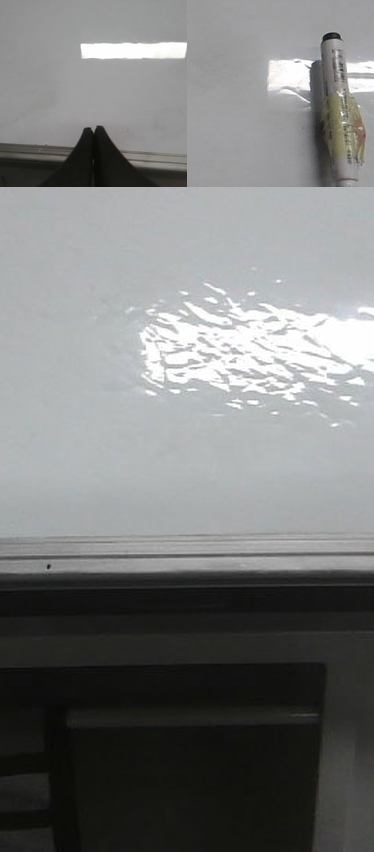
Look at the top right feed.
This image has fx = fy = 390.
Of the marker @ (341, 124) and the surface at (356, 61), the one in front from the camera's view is the marker @ (341, 124).
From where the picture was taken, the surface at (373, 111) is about 293 millimeters away.
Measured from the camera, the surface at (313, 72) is 300 millimeters away.
